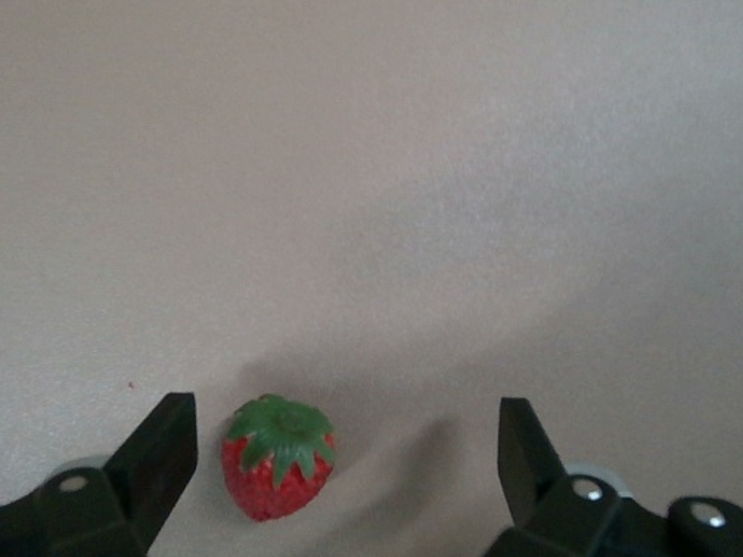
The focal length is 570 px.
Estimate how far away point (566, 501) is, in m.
0.104
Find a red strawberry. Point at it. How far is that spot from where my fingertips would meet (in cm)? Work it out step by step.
Where the fingertips would meet: at (347, 434), depth ≈ 16.4 cm
Red strawberry: at (279, 439), depth ≈ 15.3 cm
Forward = object depth - fingertip depth = 15.3 - 16.4 = -1.1 cm
Right of the fingertips ≈ -1.8 cm
Down from the fingertips ≈ -0.3 cm
Straight-line distance = √(forward² + right² + down²) = √((-1.1)² + (-1.8)² + (-0.3)²) = 2.1 cm
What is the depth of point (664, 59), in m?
0.211
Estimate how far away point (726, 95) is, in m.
0.210
